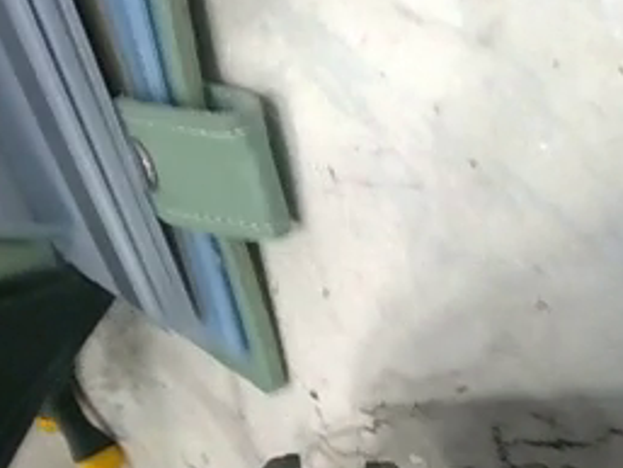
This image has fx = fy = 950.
- Roughly how far is the surface at (464,146) from the surface at (604,435) in the actual scene (centimeters)? Answer in JSON.
- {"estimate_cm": 4.0}
- How much larger is the depth of the surface at (318,427) than that of the surface at (413,432) (centimeters)? Answer in JSON.
- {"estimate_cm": 3.0}
- Which sits further from the lens, the surface at (190,76) or the surface at (573,287)? Answer in JSON.
- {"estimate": "surface at (190,76)"}
